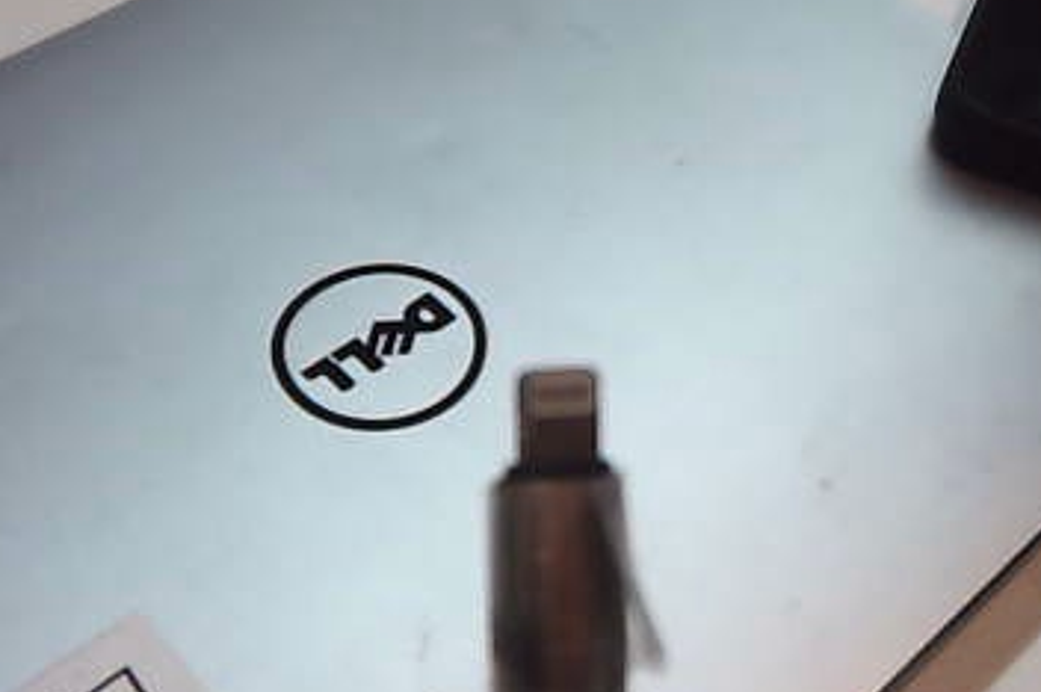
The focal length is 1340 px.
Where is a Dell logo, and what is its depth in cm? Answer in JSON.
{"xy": [380, 344], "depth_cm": 25.7}
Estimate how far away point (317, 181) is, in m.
0.280
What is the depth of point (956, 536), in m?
0.245
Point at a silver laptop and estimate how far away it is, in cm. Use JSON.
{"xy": [149, 323], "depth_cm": 25.6}
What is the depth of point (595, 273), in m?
0.273
